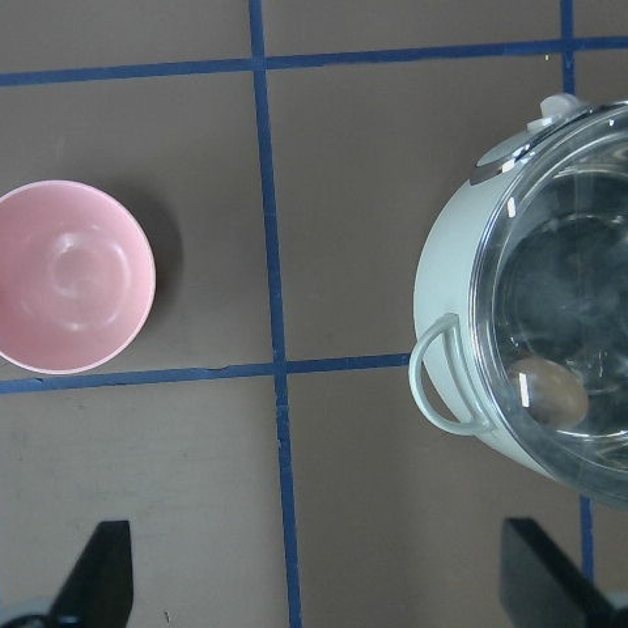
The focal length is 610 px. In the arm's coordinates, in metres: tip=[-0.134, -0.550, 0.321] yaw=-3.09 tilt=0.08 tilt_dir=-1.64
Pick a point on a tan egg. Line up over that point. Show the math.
Tan egg: pixel (551, 391)
Going straight down, the gripper lands at: (277, 378)
Gap right in the image ≈ 0.185 m
Gap up in the image ≈ -0.004 m
Image right, in the arm's axes = (cos(yaw), sin(yaw)) = (cos(-3.09), sin(-3.09)) = (-0.999, -0.052)
Image up, in the arm's axes = (-sin(yaw), cos(yaw)) = (0.052, -0.999)
Move = gap right × image right + gap up × image up = 0.185 × (-0.999, -0.052) + (-0.004) × (0.052, -0.999) = (-0.185, -0.006) m
New position = tip + move = (-0.134, -0.550) + (-0.185, -0.006) = (-0.319, -0.556) m
Distance to move = √((-0.185)² + (-0.006)²) = 0.185 m
Lined up to begin with (within 0.02 m)? 0.185 ≥ 0.02, so no
